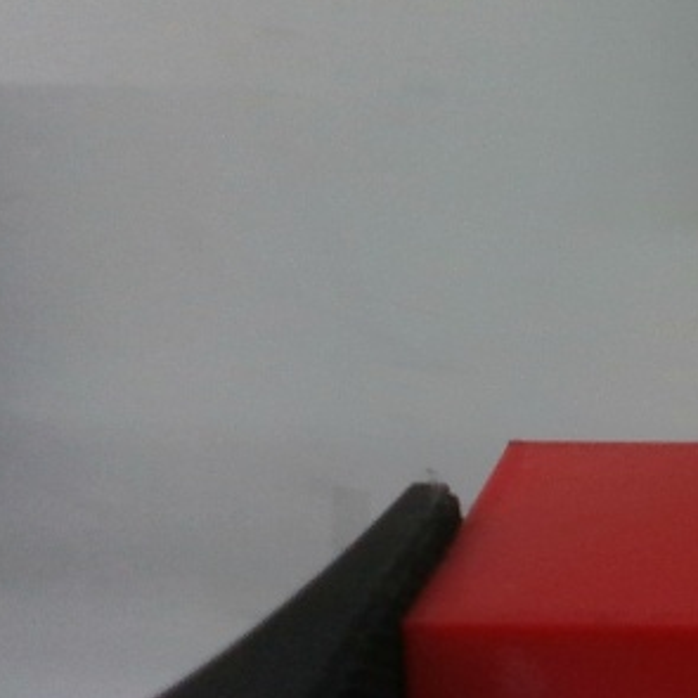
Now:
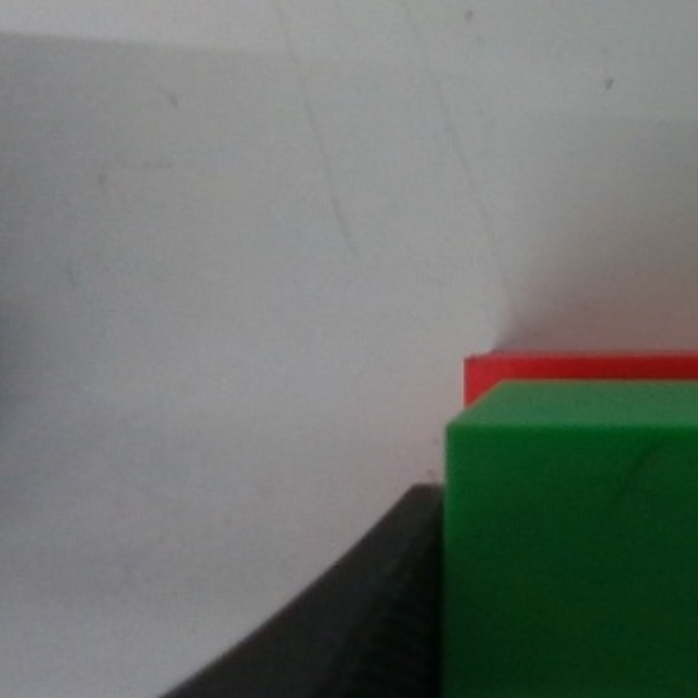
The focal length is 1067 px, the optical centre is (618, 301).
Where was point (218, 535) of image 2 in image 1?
[123, 527]
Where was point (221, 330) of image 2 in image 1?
[106, 347]
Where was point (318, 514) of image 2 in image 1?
[205, 507]
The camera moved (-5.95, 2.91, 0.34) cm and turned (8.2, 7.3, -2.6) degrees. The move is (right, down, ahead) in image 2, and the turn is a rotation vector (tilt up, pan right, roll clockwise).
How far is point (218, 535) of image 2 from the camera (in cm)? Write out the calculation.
Same point in image 1: (123, 527)
Lens distortion: small
Without the rotation = (123, 527) rotated by (-8.2, -7.3, 2.6) degrees = (-95, 687)
Shift in x = -95 - 218 = -313 px
Pixels from centre = -95 - 618 = -713 px
Depth = (focal length * move right - pixels from centre * move ahead) / shift = (1067 * (-5.95) - (-713) * 0.34) / (-313) = (-6348.65 - (-242.42)) / (-313) = -6106.23 / (-313) = 19.5 cm
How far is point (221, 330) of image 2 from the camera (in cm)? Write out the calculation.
Same point in image 1: (106, 347)
Lens distortion: small
Without the rotation = (106, 347) rotated by (-8.2, -7.3, 2.6) degrees = (-89, 483)
Shift in x = -89 - 221 = -310 px
Pixels from centre = -89 - 618 = -707 px
Depth = (focal length * move right - pixels from centre * move ahead) / shift = (1067 * (-5.95) - (-707) * 0.34) / (-310) = (-6348.65 - (-240.38)) / (-310) = -6108.27 / (-310) = 19.7 cm
